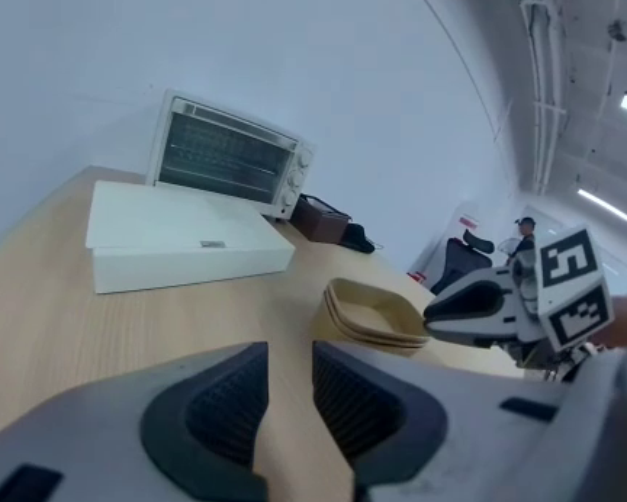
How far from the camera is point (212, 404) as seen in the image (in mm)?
65

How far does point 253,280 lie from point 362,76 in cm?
100.1

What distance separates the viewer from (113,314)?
0.18 meters

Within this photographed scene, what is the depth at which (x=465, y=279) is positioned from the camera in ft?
0.84

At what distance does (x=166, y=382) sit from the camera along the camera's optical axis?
6.2 centimetres

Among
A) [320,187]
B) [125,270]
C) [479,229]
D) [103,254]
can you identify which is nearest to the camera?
[103,254]

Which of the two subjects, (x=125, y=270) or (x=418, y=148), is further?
(x=418, y=148)

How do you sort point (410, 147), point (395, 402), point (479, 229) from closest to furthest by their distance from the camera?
point (395, 402)
point (410, 147)
point (479, 229)

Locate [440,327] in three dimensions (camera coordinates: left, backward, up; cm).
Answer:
(-14.3, -22.9, -8.7)

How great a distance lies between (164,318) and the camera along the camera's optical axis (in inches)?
8.48

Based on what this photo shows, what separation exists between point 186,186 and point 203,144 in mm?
114

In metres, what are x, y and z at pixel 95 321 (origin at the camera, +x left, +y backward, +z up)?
(0.224, -0.160, -0.080)

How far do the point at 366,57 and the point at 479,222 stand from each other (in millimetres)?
2066

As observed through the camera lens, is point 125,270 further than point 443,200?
No

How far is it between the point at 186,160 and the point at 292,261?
1.163 ft

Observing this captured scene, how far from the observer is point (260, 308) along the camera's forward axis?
31.1cm

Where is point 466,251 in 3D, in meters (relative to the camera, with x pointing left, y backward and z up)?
(-1.479, -1.928, -0.028)

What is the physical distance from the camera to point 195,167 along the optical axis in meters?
0.46

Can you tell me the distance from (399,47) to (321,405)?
1377 mm

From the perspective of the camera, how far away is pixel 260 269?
1.232 feet

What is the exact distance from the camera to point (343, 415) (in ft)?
0.25

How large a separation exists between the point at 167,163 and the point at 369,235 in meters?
1.26
